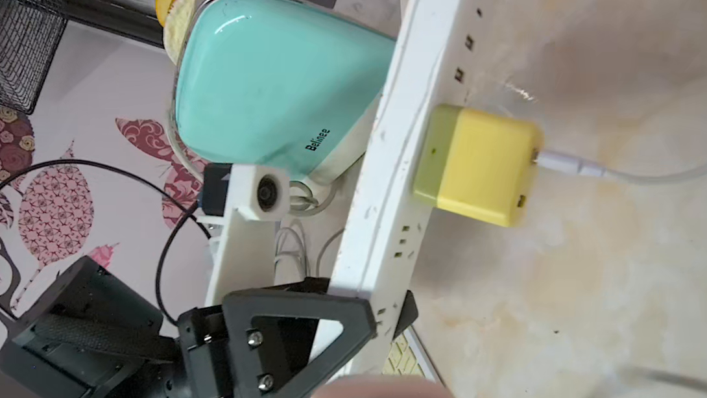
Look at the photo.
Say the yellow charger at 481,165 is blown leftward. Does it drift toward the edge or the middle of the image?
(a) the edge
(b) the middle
(b)
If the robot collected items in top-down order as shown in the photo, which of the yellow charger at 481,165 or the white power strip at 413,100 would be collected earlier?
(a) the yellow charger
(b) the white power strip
(b)
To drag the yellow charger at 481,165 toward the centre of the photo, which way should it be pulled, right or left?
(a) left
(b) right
(a)
